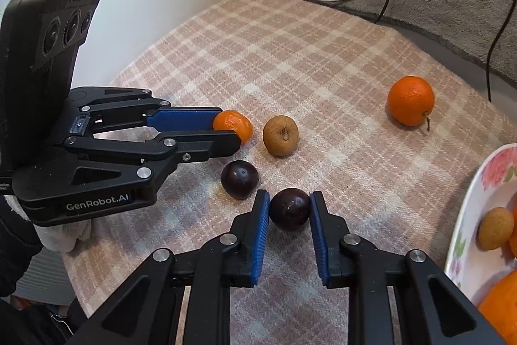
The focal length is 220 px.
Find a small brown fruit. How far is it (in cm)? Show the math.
Position in the image: (280, 131)
Edge pixels: (280, 115), (280, 156)
Apparent size = 156 - 115 = 41 px
Actual size: about 2.7 cm
Distance = focal length * actual size / apparent size = 220 * 2.7 / 41 = 14.5 cm
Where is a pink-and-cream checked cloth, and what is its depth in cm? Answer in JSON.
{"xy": [262, 55], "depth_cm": 21.1}
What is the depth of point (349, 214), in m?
0.128
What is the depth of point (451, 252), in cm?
7.6
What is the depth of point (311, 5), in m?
0.255
